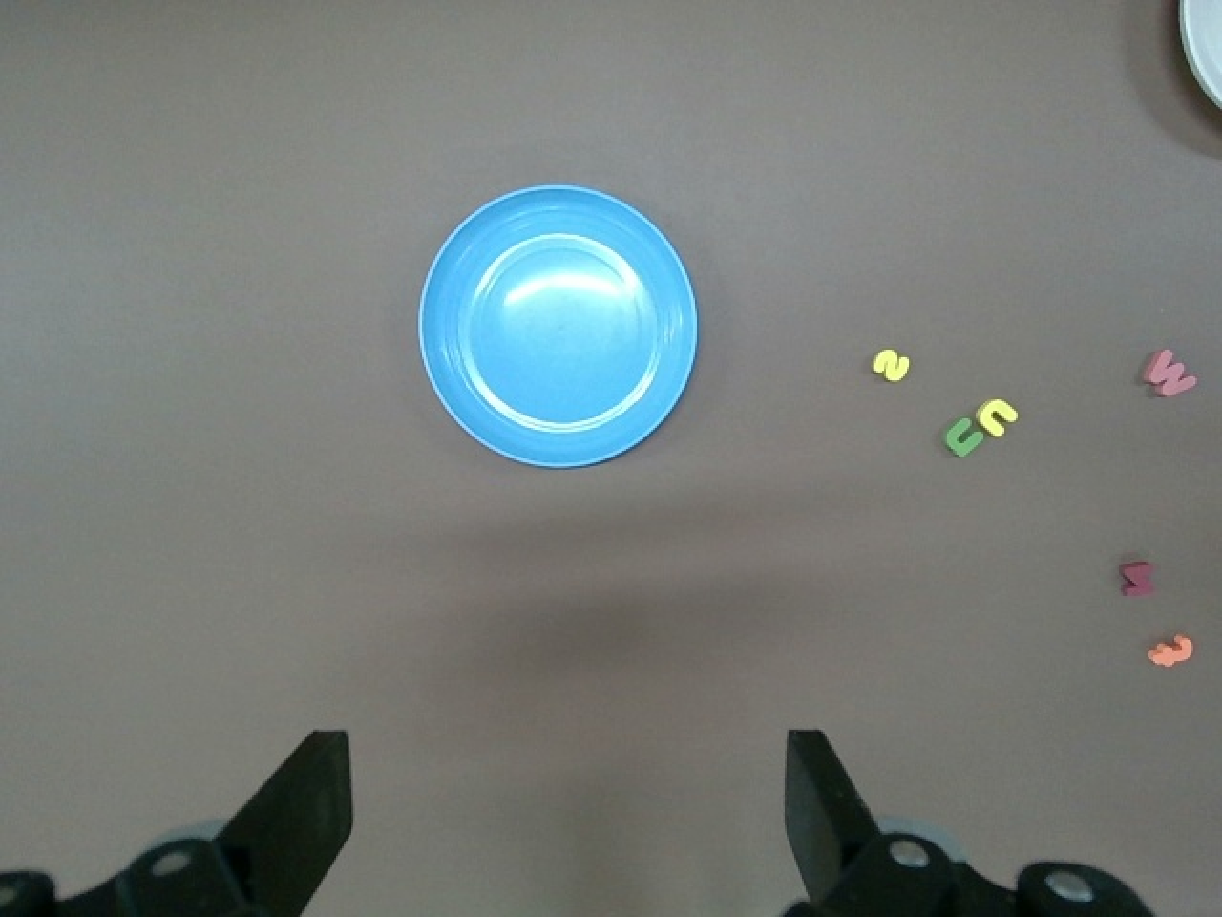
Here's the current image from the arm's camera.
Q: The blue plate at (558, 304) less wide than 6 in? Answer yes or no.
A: No
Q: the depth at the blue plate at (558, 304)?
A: It's 21 in away.
